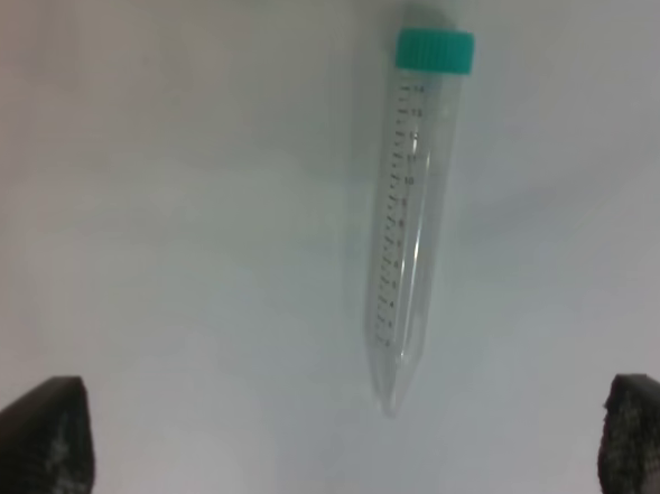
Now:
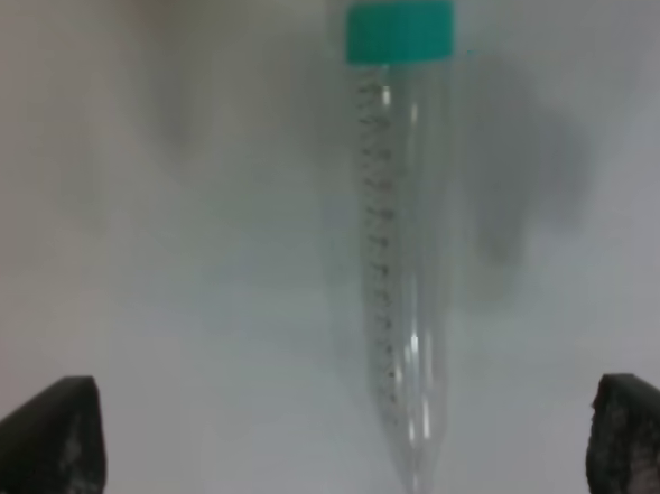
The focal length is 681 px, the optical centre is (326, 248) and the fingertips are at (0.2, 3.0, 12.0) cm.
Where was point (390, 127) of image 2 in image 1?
[423, 117]
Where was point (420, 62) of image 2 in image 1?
[450, 74]
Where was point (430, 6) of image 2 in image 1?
[461, 38]
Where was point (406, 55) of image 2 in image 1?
[442, 68]
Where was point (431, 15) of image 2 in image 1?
[461, 44]
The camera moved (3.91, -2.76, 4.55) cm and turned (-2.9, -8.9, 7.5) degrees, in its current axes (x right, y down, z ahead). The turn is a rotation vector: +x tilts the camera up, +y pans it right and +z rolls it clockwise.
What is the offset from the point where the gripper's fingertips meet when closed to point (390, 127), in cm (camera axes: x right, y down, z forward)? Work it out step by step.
Match in image 1: (423, 117)
Lens distortion: small
With the camera's turn undone = (423, 117) rotated by (2.9, 8.9, -7.5) degrees = (514, 57)
Disparity in x = 514 − 390 = 124 px
Pixels from centre = 514 − 326 = 188 px
Depth = (focal length × move right − pixels from centre × move ahead) ÷ disparity = (681 × 3.91 − 188 × 4.55) ÷ 124 = (2662.71 − 855.4) ÷ 124 = 1807.31 ÷ 124 = 14.6 cm
Right of the camera = (x − centre x) × depth ÷ focal length = (390 − 326) × 14.6 ÷ 681 = 1.4 cm
Down from the camera = (y − centre y) × depth ÷ focal length = (127 − 248) × 14.6 ÷ 681 = -2.6 cm
From the fingertips = (right, down, depth) − fingertips = (1.4, -2.6, 14.6) − (0.2, 3.0, 12.0) = (1.2, -5.6, 2.6) cm
Between the fingers? no
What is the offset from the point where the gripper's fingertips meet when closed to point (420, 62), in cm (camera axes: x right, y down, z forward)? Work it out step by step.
Match in image 1: (450, 74)
Lens distortion: small
With the camera's turn undone = (450, 74) rotated by (2.9, 8.9, -7.5) degrees = (538, 6)
Disparity in x = 538 − 420 = 118 px
Pixels from centre = 538 − 326 = 212 px
Depth = (focal length × move right − pixels from centre × move ahead) ÷ disparity = (681 × 3.91 − 212 × 4.55) ÷ 118 = (2662.71 − 964.6) ÷ 118 = 1698.11 ÷ 118 = 14.4 cm
Right of the camera = (x − centre x) × depth ÷ focal length = (420 − 326) × 14.4 ÷ 681 = 2.0 cm
Down from the camera = (y − centre y) × depth ÷ focal length = (62 − 248) × 14.4 ÷ 681 = -3.9 cm
From the fingertips = (right, down, depth) − fingertips = (2.0, -3.9, 14.4) − (0.2, 3.0, 12.0) = (1.8, -6.9, 2.4) cm
Between the fingers? no
